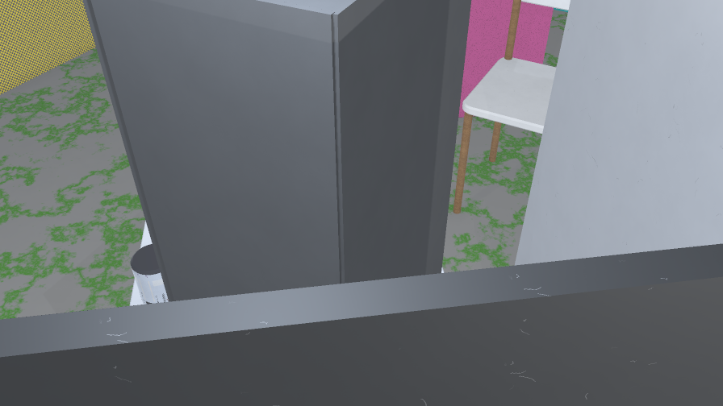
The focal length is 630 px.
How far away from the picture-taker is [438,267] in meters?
0.965

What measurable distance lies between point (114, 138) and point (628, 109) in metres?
2.296

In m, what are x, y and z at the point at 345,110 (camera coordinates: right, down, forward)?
(-0.012, -0.071, 0.485)

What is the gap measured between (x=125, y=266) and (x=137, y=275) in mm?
1320

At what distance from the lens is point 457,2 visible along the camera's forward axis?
675 mm

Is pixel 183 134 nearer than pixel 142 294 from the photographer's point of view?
Yes

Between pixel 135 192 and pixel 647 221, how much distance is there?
1.973 metres

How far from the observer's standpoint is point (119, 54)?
0.544 metres

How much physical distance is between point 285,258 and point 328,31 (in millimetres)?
249

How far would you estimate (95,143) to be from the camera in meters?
2.727

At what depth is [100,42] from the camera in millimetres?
552

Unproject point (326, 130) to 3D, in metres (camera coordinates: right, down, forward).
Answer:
(-0.027, -0.056, 0.490)

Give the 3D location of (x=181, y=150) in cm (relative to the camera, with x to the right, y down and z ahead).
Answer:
(-16.5, -4.9, 58.2)

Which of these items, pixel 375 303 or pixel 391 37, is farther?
pixel 391 37

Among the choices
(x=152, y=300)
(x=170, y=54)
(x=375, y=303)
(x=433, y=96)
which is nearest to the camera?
(x=375, y=303)

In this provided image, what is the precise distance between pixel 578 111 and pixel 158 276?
81.6cm

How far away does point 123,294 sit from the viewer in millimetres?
2048

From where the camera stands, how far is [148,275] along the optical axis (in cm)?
91.6

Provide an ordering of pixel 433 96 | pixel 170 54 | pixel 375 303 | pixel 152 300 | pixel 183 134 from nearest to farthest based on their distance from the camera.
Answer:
pixel 375 303, pixel 170 54, pixel 183 134, pixel 433 96, pixel 152 300

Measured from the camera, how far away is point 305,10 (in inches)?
17.11

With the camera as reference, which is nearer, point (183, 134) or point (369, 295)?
point (369, 295)

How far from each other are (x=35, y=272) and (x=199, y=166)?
5.993ft

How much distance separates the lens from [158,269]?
36.12 inches
